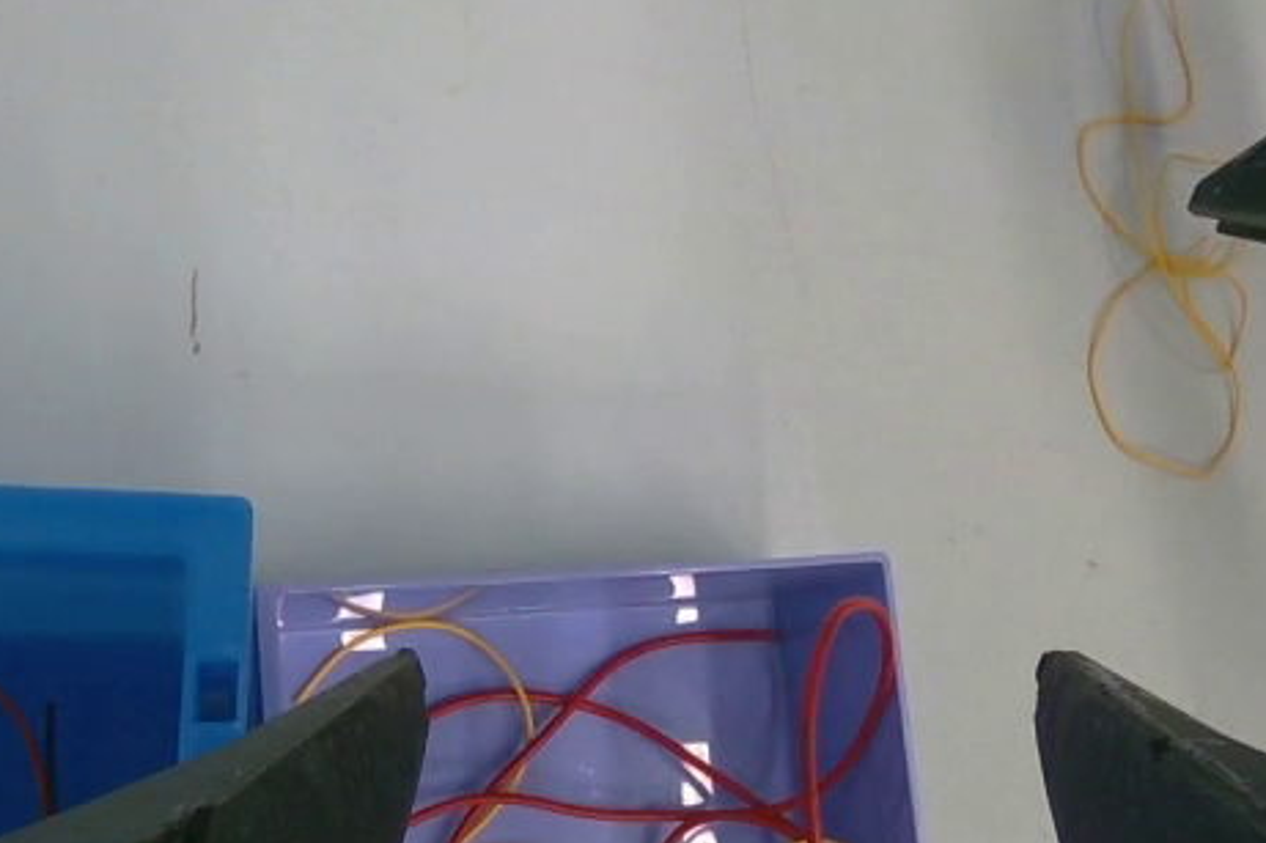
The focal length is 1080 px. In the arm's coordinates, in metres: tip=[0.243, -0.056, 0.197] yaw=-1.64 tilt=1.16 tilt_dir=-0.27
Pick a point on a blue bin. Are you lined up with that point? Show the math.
Blue bin: at (97, 608)
Going straight down, the gripper lands at: (466, 744)
Gap right in the image ≈ -0.093 m
Gap up in the image ≈ 0.025 m
Image right, in the arm's axes = (cos(yaw), sin(yaw)) = (cos(-1.64), sin(-1.64)) = (-0.069, -0.998)
Image up, in the arm's axes = (-sin(yaw), cos(yaw)) = (0.998, -0.069)
Move = gap right × image right + gap up × image up = -0.093 × (-0.069, -0.998) + 0.025 × (0.998, -0.069) = (0.031, 0.091) m
Target = tip + move = (0.243, -0.056) + (0.031, 0.091) = (0.274, 0.035) m
Distance to move = √(0.031² + 0.091²) = 0.096 m
Lined up (within 0.02 m)? 0.096 ≥ 0.02, so no
